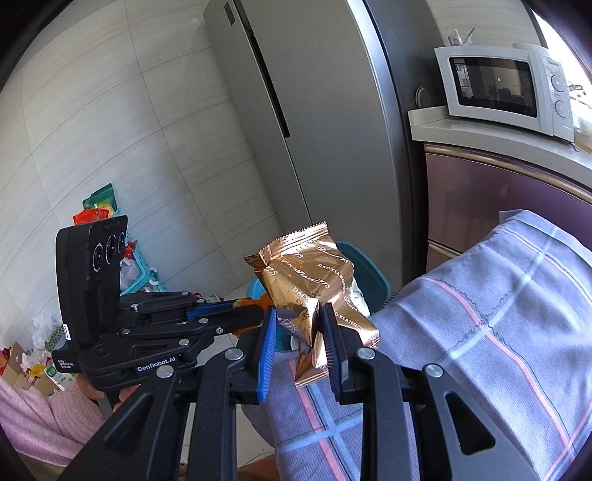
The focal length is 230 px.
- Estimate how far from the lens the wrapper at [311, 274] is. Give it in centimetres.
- The camera is 13.1 centimetres from the wrapper at [311, 274].
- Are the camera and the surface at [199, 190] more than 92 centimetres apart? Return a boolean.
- True
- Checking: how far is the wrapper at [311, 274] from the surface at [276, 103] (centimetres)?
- They're about 91.0 centimetres apart.
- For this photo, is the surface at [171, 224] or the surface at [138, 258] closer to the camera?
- The surface at [138, 258] is in front.
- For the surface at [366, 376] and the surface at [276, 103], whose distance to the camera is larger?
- Probably the surface at [276, 103].
